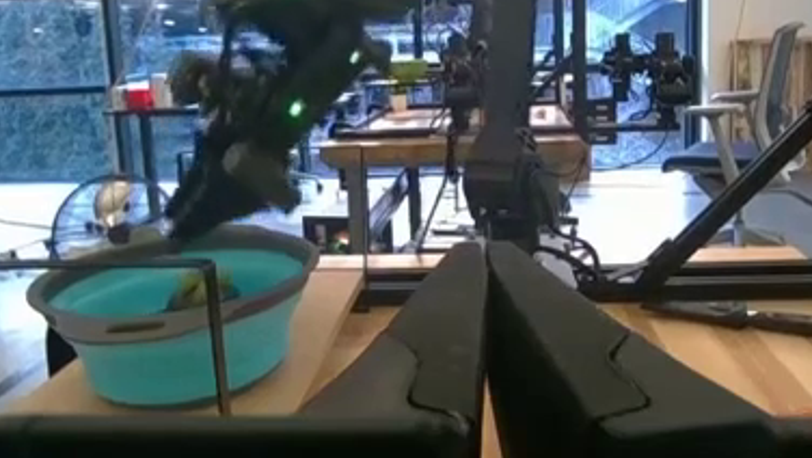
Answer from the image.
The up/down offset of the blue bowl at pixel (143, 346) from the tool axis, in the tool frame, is 19.8 centimetres down.
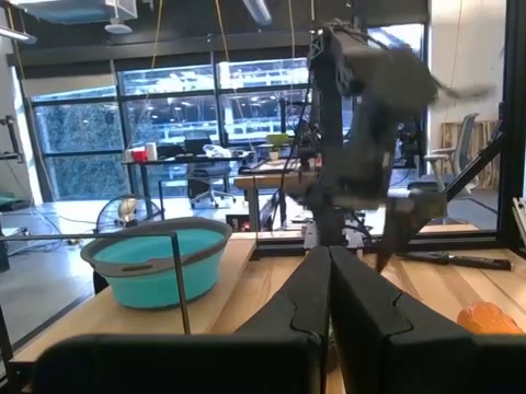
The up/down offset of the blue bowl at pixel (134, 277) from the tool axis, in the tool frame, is 16.9 centimetres down.
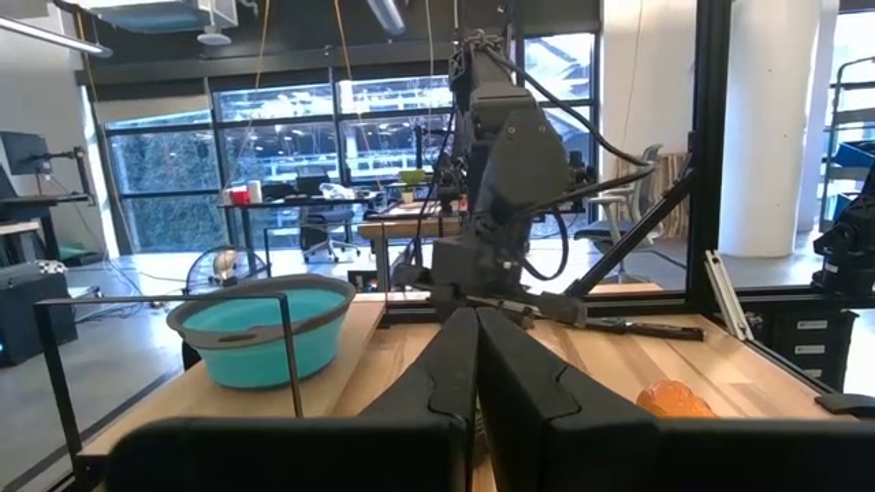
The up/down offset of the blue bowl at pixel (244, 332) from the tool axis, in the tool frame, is 15.1 centimetres down.
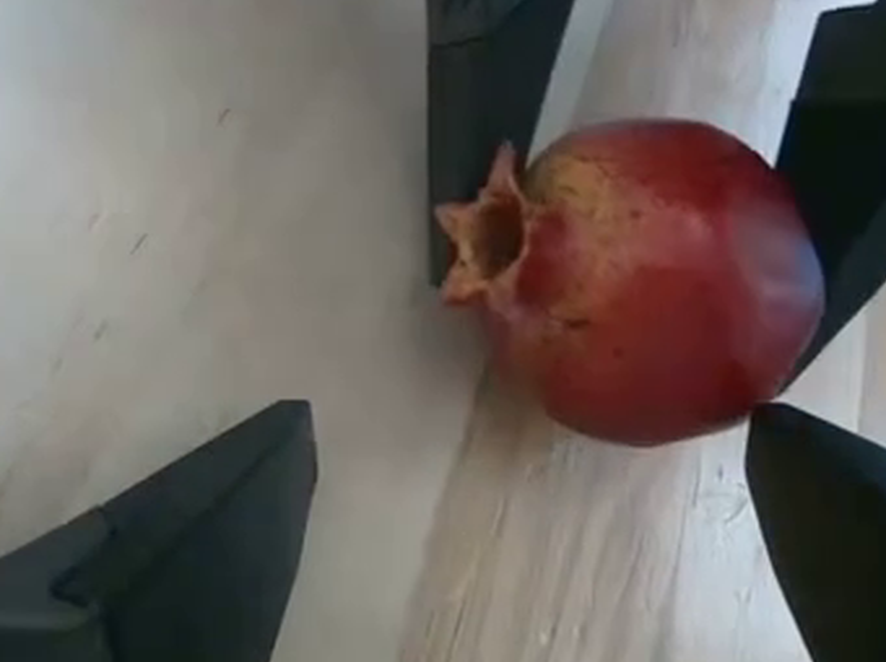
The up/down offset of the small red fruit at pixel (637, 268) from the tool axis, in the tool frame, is 2.2 centimetres up.
